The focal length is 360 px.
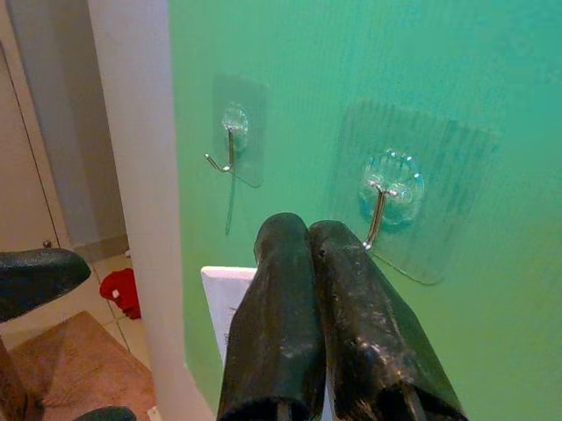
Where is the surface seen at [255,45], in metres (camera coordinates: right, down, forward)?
(-0.013, -0.080, 0.176)

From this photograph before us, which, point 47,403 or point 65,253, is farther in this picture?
point 47,403

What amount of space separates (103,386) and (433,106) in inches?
42.80

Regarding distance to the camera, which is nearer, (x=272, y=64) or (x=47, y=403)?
(x=272, y=64)

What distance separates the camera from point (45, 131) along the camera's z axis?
1.069 metres

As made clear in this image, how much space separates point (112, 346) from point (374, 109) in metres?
1.128

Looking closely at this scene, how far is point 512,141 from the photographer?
0.312 ft

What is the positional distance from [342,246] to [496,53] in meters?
0.068

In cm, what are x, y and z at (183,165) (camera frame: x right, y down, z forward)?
(-8.1, -3.4, 29.3)

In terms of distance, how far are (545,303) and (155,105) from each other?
1.051ft

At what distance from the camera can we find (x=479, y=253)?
0.108 meters

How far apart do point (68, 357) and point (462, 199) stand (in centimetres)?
117.7

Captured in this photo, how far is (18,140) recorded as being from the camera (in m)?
1.049

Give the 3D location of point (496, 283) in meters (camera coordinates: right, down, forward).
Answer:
(0.065, 0.023, 0.105)

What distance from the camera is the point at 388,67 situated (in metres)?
0.120

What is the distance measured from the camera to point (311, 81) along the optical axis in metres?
0.149

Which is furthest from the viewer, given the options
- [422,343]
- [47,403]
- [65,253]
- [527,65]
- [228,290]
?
[47,403]

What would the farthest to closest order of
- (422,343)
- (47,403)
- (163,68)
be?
(47,403) → (163,68) → (422,343)

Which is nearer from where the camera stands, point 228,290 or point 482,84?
point 482,84

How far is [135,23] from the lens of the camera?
324 mm

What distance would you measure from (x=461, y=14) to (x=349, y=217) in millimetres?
80

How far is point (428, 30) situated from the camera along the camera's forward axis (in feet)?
0.349

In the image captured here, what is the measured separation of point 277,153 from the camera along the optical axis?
0.588 feet
